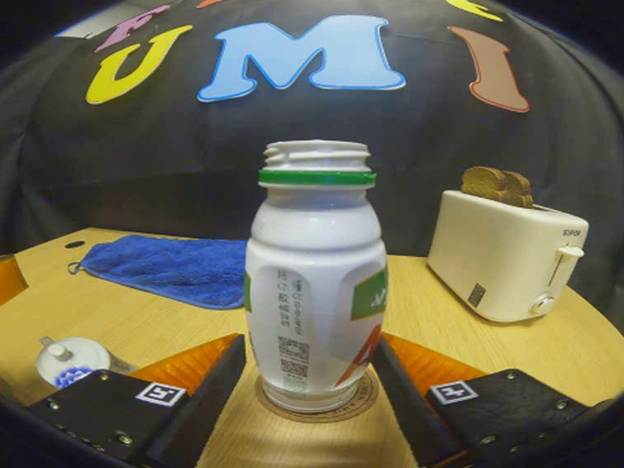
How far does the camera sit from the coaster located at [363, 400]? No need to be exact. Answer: Roughly 14 centimetres.
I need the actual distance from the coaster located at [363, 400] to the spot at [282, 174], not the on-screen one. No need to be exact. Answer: It's about 18 centimetres.
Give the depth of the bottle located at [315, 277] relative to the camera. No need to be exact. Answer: Close to 9 centimetres.
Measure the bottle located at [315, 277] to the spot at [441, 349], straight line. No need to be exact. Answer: Roughly 22 centimetres.
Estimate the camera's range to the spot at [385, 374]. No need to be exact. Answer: It's about 11 centimetres away.
